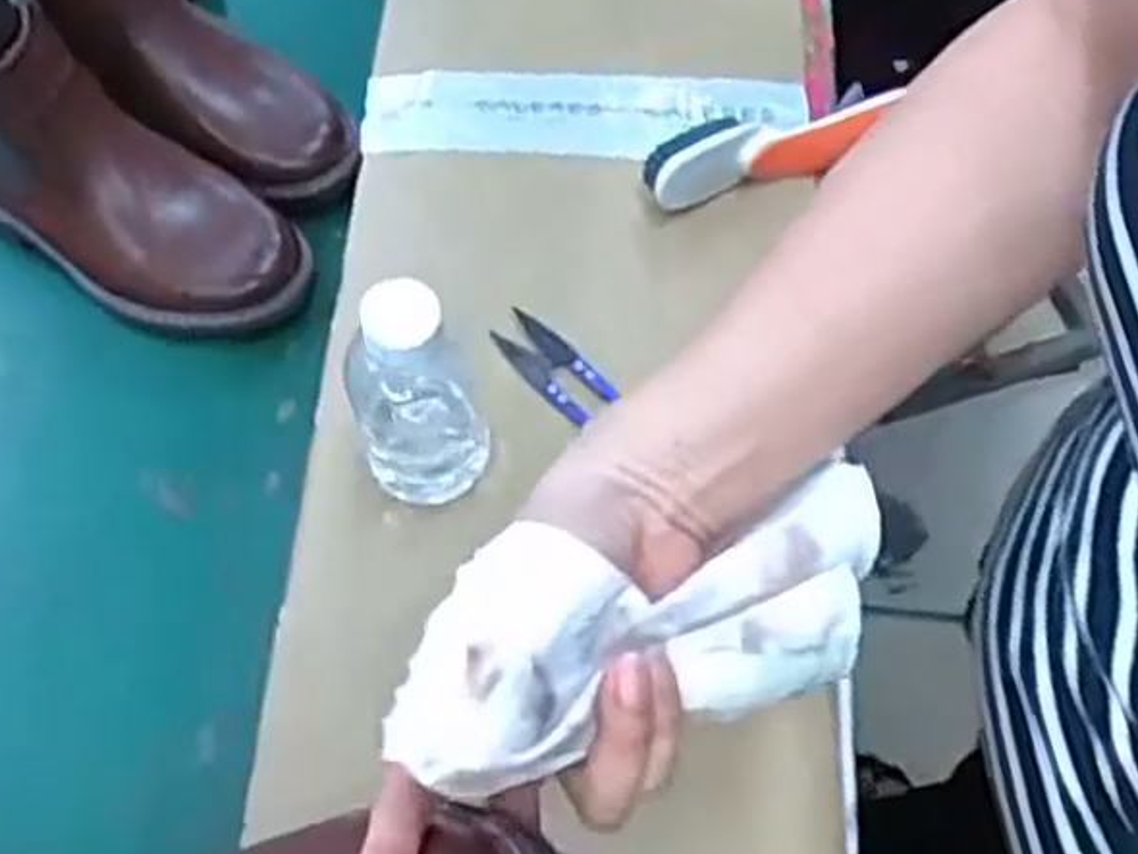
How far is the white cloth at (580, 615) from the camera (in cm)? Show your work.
Edges: (394, 696), (881, 536)
True span ≈ 15.5 cm
Span in the image = √((881 - 394)² + (696 - 536)²) = 513 px
Focal length ≈ 1240 px
Depth = focal length · true span / span in the image = 1240 · 15.5 / 513 = 37.5 cm
